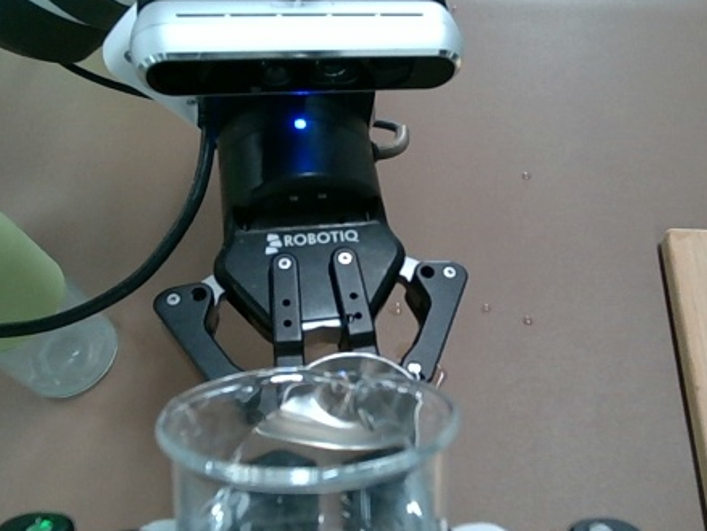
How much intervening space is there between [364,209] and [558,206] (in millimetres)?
301

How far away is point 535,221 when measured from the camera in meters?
0.49

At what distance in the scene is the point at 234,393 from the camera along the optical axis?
14.7 cm

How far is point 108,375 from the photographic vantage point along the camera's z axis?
0.46 metres

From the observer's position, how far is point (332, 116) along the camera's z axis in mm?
240

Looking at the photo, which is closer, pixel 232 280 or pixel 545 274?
pixel 232 280

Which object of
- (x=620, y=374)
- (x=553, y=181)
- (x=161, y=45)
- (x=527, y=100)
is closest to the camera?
(x=161, y=45)

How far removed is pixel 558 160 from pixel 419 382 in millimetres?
422

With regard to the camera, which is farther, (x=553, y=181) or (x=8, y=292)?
(x=553, y=181)

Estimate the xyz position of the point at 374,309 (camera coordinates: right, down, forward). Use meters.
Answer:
(0.008, 0.016, 0.228)

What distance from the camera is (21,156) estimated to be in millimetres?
588

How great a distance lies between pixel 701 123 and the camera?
527mm

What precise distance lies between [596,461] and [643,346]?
0.09m

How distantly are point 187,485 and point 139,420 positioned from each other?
35.1 cm

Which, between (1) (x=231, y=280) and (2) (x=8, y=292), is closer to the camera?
(1) (x=231, y=280)

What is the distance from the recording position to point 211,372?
0.21 meters

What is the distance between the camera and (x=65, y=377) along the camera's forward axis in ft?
1.46

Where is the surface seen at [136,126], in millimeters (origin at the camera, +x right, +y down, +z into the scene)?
(-205, -132, 596)

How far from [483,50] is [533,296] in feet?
0.90

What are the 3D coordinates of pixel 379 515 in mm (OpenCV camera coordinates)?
(5, 46, 114)

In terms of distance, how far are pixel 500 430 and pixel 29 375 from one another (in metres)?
0.32

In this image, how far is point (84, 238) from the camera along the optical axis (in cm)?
53.1

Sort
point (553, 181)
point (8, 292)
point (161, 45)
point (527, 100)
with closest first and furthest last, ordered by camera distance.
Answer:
point (161, 45)
point (8, 292)
point (553, 181)
point (527, 100)
